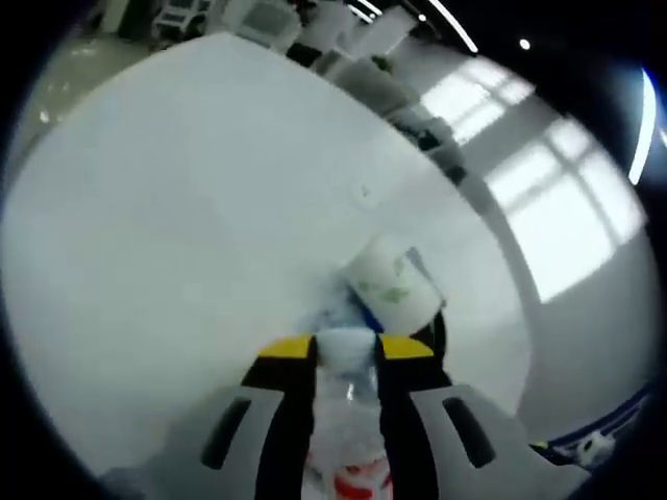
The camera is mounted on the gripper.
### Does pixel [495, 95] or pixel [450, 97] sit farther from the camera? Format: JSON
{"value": "pixel [450, 97]"}

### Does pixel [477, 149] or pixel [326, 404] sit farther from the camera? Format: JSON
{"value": "pixel [477, 149]"}

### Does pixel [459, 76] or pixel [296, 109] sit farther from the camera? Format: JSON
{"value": "pixel [459, 76]"}

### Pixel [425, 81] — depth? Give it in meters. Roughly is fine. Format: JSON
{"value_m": 3.1}

